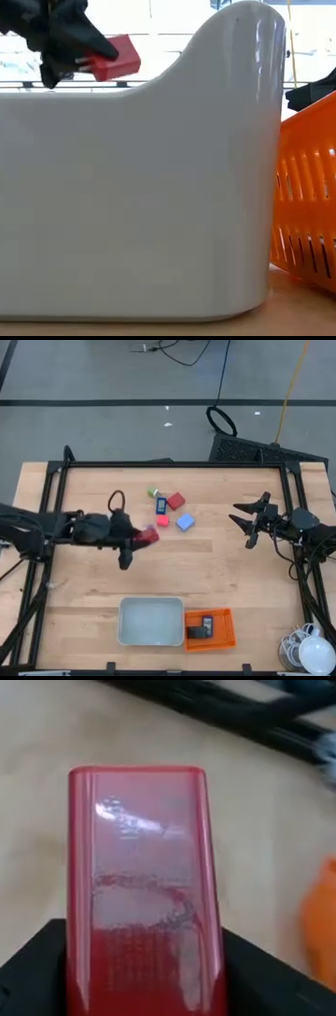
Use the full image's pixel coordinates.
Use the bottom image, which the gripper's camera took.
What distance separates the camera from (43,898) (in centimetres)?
34.0

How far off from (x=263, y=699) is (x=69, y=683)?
0.283 meters

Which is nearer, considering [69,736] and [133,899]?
[133,899]

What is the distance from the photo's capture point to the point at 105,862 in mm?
85

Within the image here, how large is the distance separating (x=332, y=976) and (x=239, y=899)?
0.318 ft

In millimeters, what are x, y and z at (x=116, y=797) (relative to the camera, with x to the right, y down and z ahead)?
(-10, -10, 91)

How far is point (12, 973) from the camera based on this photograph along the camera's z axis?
0.072 metres

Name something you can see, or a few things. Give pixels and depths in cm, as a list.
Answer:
- red block [139, 920]: 8.2 cm

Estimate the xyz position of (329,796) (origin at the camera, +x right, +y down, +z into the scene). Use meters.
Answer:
(0.188, -0.061, 0.593)

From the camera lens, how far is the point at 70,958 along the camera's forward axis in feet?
0.257

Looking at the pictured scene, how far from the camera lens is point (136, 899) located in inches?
3.29

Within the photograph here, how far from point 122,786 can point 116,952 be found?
3.3cm

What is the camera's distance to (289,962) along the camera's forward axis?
39.3cm

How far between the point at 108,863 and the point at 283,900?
14.73 inches

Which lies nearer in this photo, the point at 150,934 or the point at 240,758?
the point at 150,934

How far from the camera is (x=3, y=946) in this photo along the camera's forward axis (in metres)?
0.301

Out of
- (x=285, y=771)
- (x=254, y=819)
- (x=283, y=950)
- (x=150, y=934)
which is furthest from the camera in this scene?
(x=285, y=771)

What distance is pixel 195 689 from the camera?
0.616 metres
